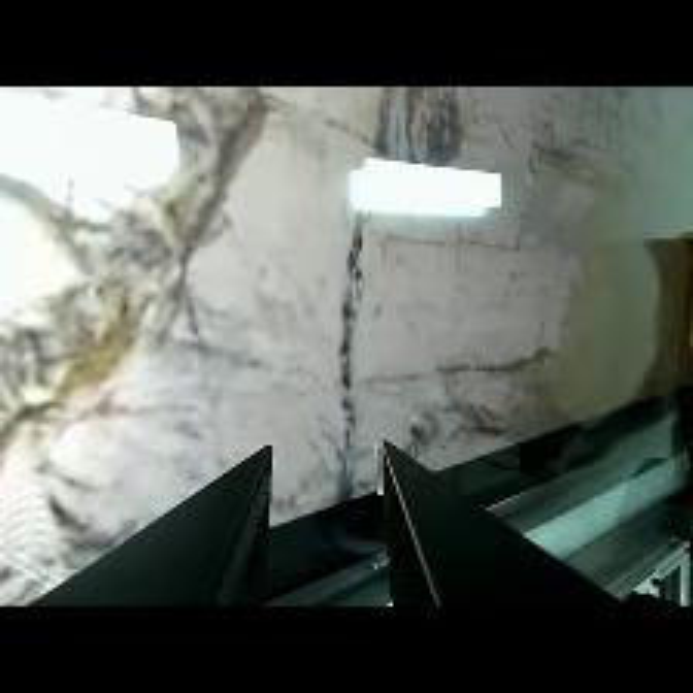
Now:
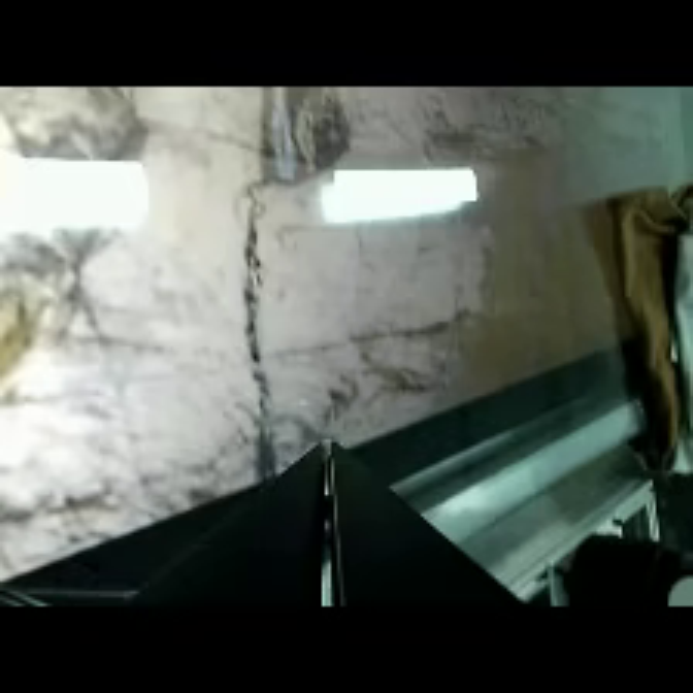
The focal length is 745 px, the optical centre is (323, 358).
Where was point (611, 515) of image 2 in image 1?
[650, 572]
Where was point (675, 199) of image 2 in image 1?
out of view
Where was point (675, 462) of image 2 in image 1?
out of view
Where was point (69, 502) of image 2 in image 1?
on the gripper
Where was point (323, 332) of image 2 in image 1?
[415, 360]
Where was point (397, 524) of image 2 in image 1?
on the gripper
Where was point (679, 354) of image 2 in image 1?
out of view
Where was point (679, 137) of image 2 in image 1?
out of view
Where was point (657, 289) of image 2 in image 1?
out of view
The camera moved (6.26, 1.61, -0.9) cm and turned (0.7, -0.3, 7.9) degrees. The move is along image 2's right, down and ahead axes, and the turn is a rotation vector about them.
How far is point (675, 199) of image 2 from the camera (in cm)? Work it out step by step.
In image 1: out of view, so can't triangulate
Estimated depth ≈ 85.0 cm
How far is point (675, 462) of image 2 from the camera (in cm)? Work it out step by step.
In image 1: out of view, so can't triangulate
Estimated depth ≈ 88.7 cm
